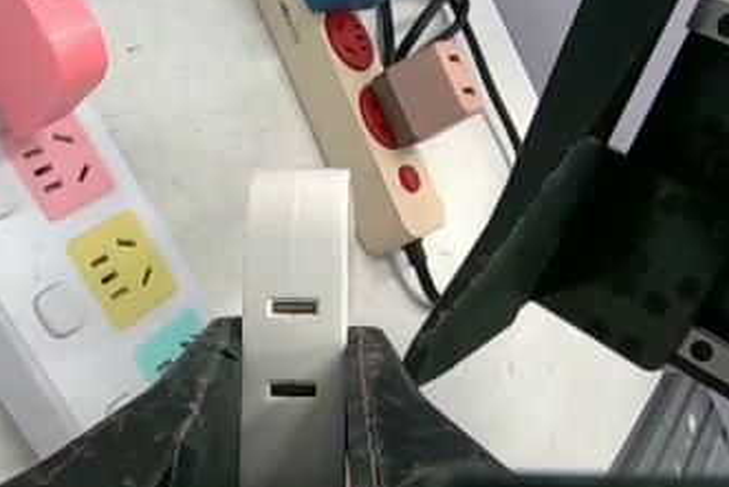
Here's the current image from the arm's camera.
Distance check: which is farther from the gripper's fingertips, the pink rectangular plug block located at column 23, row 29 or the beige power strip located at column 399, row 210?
beige power strip
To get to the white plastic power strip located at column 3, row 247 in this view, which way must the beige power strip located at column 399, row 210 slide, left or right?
left
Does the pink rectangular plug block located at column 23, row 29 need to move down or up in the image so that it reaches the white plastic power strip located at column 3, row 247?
down
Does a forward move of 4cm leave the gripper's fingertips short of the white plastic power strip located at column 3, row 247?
Yes
